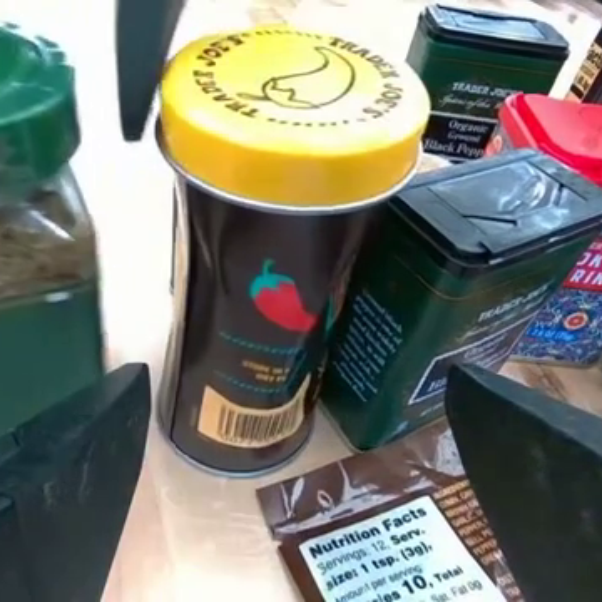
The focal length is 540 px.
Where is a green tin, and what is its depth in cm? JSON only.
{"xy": [477, 243], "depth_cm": 11.5}
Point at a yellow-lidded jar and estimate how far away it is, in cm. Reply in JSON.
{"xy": [295, 116], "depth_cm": 8.9}
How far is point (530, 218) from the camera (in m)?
0.123
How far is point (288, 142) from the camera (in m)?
0.086
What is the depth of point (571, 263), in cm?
13.7
